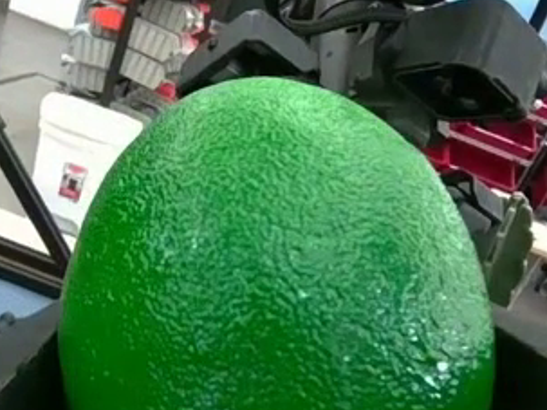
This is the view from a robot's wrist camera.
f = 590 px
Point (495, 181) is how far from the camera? 476.6cm, roughly.
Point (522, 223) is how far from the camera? 61.3cm, roughly.
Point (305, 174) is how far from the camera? 8.1cm, roughly.
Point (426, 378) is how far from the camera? 7.6cm, roughly.
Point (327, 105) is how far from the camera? 9.3cm, roughly.
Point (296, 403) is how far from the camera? 7.2cm, roughly.
